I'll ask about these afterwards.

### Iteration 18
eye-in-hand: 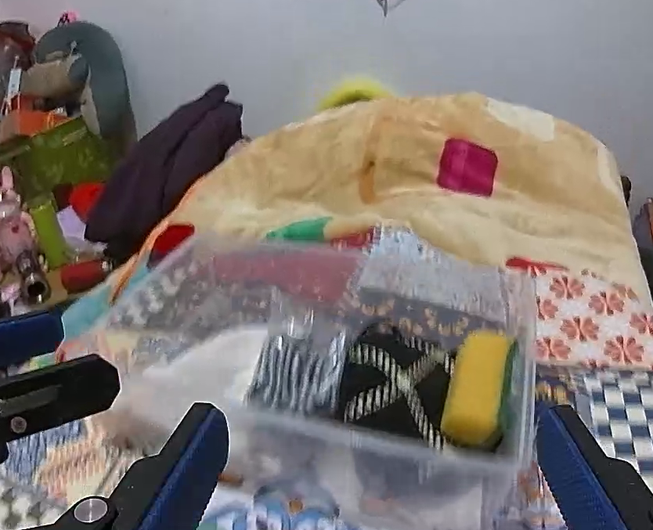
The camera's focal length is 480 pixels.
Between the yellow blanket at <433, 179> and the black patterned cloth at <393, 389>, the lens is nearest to the black patterned cloth.
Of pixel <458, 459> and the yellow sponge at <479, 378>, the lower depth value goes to pixel <458, 459>.
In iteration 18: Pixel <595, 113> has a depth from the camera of 1314 mm.

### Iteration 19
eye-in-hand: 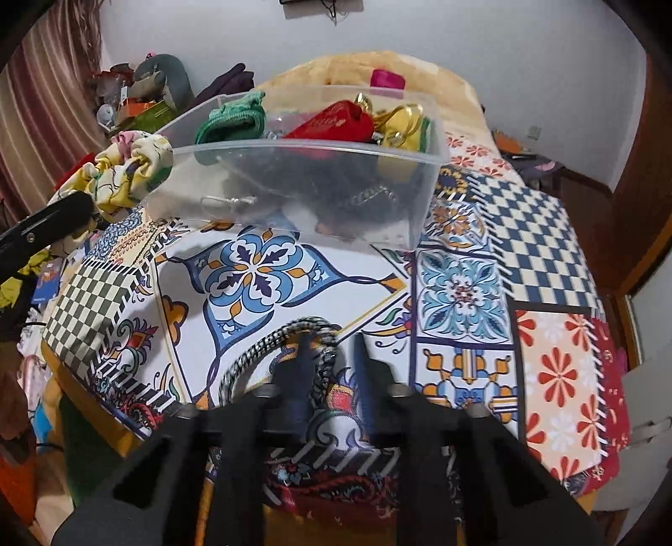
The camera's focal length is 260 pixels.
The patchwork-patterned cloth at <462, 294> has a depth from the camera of 149 mm.
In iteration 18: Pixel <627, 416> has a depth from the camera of 275 mm.
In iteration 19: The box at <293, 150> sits 127 mm from the camera.
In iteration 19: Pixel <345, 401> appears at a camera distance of 117 mm.
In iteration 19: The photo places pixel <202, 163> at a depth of 152 mm.
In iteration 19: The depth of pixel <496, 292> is 148 mm.
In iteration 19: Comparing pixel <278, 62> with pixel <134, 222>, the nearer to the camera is pixel <134, 222>.
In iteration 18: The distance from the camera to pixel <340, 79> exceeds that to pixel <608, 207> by 866 mm.
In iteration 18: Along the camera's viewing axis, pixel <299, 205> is 747 mm out.
